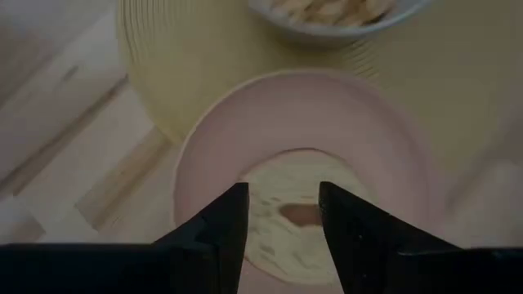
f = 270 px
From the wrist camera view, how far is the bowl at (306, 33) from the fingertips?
0.112 m from the fingertips.
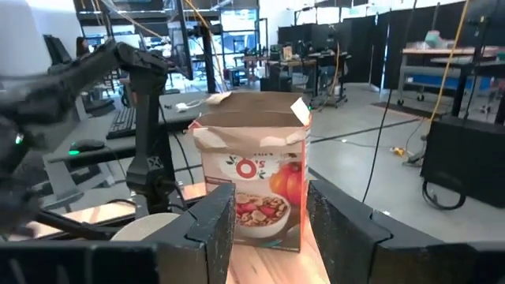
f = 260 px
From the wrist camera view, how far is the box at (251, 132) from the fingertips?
0.319 m from the fingertips.
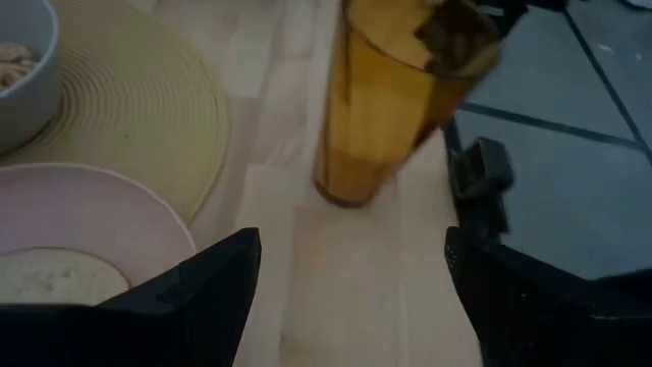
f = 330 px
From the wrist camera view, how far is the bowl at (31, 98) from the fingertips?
0.246 m from the fingertips.
